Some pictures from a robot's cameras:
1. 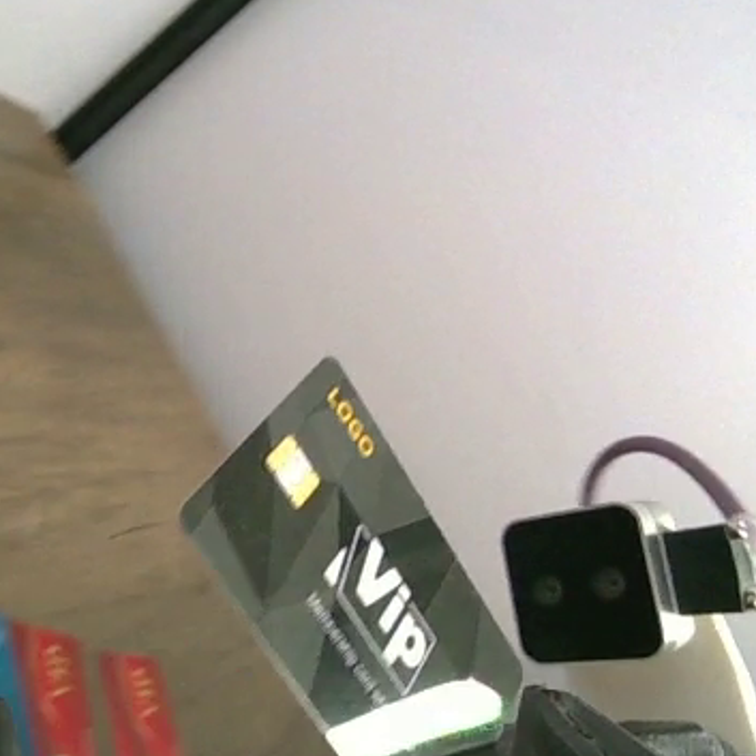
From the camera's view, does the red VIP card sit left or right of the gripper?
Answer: Left.
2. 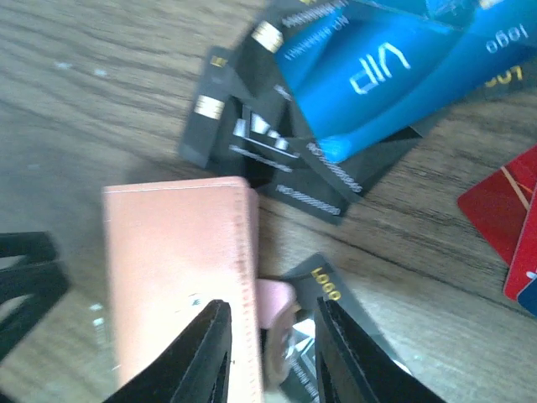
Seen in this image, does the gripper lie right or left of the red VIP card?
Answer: Left.
